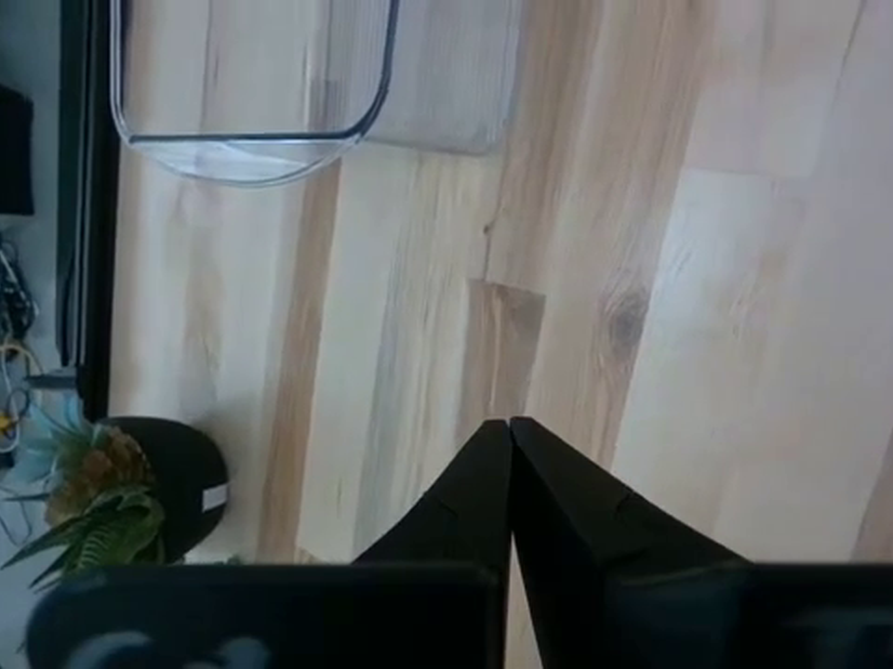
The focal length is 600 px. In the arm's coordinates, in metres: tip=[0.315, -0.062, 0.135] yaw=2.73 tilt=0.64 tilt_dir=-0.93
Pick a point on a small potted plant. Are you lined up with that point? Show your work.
Small potted plant: at (131, 471)
Where the gripper would land if it went straight down: (684, 373)
Offset right in the picture ~ -0.283 m
Offset up in the picture ~ -0.066 m
Picture right, in the arm's axes = (cos(yaw), sin(yaw)) = (cos(2.73), sin(2.73)) = (-0.916, 0.400)
Picture up, in the arm's axes = (-sin(yaw), cos(yaw)) = (-0.400, -0.916)
Move = offset right * picture right + offset up * picture up = -0.283 * (-0.916, 0.400) + (-0.066) * (-0.400, -0.916) = (0.286, -0.053) m
Goal = tip + move = (0.315, -0.062) + (0.286, -0.053) = (0.601, -0.115) m
Length of the move = sqrt(0.286**2 + (-0.053)**2) = 0.291 m
Lined up (within 0.02 m)? 0.291 >= 0.02, so no
